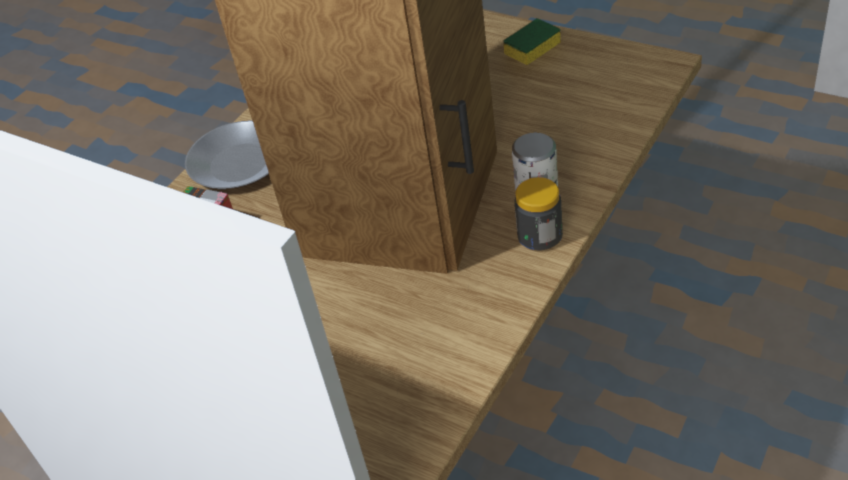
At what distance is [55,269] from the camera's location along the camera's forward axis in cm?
108.7

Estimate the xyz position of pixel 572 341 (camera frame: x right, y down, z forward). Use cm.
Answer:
(36.1, 24.6, 248.1)

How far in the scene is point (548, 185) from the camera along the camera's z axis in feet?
4.913

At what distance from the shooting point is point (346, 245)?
1545 millimetres

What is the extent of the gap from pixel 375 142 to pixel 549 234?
0.311 metres

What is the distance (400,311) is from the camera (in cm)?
148.9

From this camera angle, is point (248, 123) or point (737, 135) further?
point (737, 135)

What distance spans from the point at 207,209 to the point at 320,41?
0.477 meters

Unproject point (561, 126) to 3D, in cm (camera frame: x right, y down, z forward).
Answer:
(23.4, -19.3, 173.8)

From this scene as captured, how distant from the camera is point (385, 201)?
1452 millimetres

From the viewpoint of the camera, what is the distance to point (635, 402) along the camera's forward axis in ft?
7.657

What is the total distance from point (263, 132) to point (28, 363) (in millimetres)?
440

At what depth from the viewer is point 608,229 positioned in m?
2.733

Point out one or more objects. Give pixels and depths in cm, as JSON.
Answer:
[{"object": "plate", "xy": [227, 157], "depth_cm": 178.8}, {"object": "jar", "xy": [538, 213], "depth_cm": 148.2}]

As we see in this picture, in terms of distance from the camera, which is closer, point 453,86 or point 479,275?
point 453,86

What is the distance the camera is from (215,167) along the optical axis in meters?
1.773

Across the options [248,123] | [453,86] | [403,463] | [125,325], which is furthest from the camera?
[248,123]

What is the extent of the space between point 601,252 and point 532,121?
0.989m
